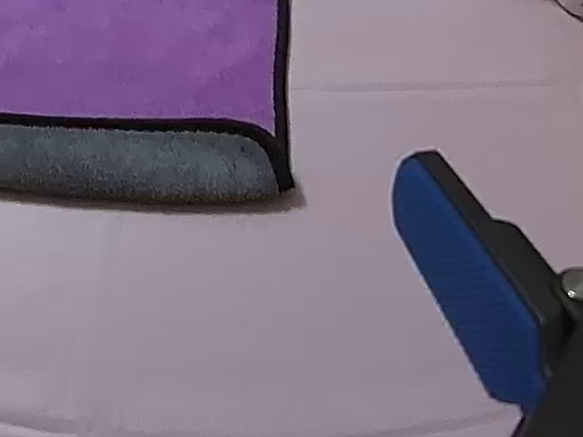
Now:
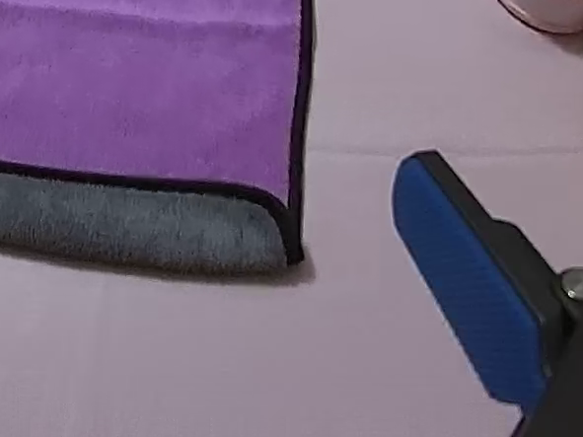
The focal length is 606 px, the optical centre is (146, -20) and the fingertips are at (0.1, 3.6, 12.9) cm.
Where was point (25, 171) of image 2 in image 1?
[30, 121]
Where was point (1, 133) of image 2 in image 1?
[5, 88]
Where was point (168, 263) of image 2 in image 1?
[168, 196]
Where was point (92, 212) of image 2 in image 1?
[95, 153]
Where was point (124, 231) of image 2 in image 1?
[126, 169]
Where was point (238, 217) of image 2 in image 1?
[231, 149]
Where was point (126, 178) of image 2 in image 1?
[125, 121]
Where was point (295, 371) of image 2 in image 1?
[293, 293]
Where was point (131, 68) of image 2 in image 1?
[123, 24]
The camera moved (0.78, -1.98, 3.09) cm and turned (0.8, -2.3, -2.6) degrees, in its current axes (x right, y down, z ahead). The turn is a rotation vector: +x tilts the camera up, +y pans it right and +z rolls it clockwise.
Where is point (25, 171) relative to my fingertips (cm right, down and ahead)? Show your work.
In image 1: (30, 121)
Lens distortion: too large to triangulate
Depth by eye ≈ 32.1 cm
Right of the camera ≈ -6.7 cm
Down from the camera ≈ 10.6 cm
Offset = (right, down, depth) − fingertips = (-6.7, 10.6, 32.1) − (0.1, 3.6, 12.9) = (-6.8, 7.0, 19.2) cm
If I closed now, would that point be between the fingertips? no
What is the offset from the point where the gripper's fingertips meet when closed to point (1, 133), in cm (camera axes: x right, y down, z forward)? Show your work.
In image 1: (5, 88)
Lens distortion: too large to triangulate
Depth by eye ≈ 34.6 cm
Right of the camera ≈ -8.6 cm
Down from the camera ≈ 9.1 cm
Offset = (right, down, depth) − fingertips = (-8.6, 9.1, 34.6) − (0.1, 3.6, 12.9) = (-8.7, 5.5, 21.7) cm
If I closed now, would that point be between the fingertips? no
